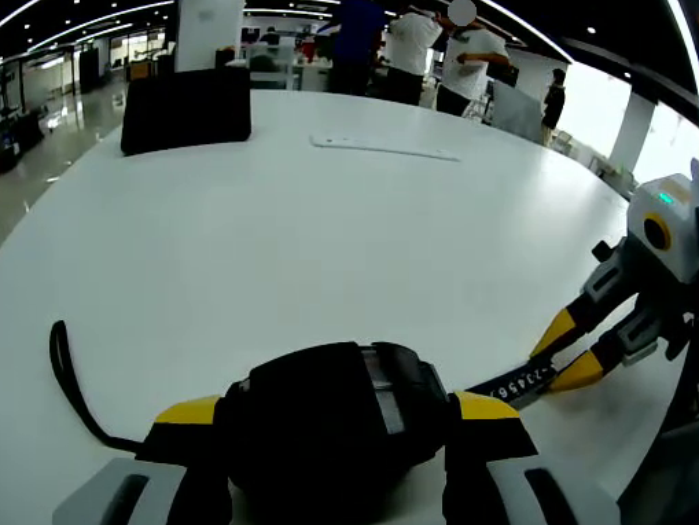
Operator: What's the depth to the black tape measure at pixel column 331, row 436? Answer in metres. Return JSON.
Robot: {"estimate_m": 0.066}
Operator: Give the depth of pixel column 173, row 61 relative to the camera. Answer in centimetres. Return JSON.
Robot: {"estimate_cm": 338.4}
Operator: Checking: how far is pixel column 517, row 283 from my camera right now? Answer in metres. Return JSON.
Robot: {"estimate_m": 0.251}
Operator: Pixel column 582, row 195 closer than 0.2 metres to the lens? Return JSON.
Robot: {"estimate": false}
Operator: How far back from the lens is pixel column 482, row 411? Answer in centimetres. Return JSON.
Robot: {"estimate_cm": 8.4}
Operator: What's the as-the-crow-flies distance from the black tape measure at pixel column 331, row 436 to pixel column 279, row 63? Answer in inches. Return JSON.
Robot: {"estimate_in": 128.1}
